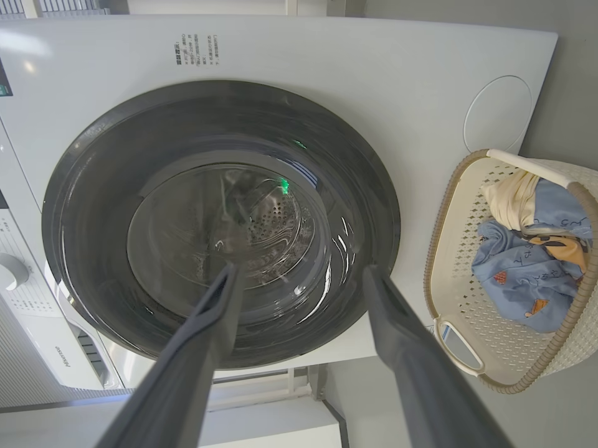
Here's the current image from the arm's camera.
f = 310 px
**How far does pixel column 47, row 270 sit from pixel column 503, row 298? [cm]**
62.4

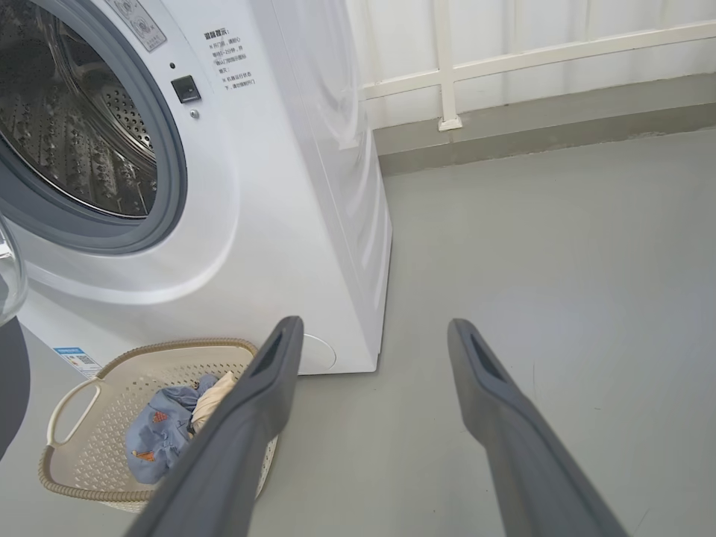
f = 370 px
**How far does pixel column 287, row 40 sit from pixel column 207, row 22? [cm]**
7.3

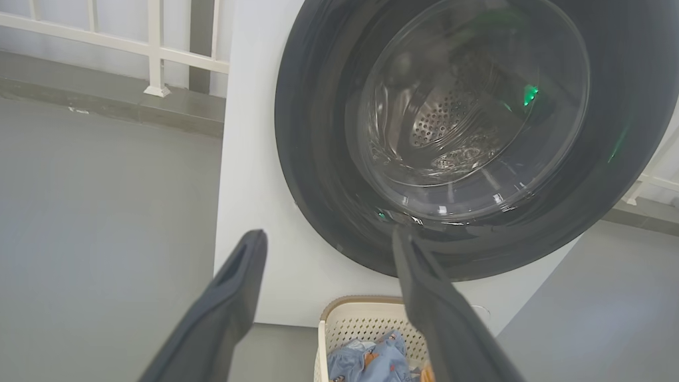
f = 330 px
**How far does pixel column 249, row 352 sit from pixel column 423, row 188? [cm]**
39.9

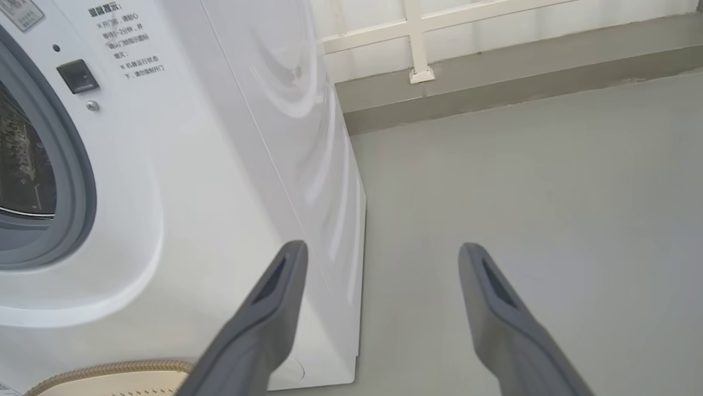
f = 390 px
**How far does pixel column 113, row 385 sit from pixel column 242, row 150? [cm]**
39.7

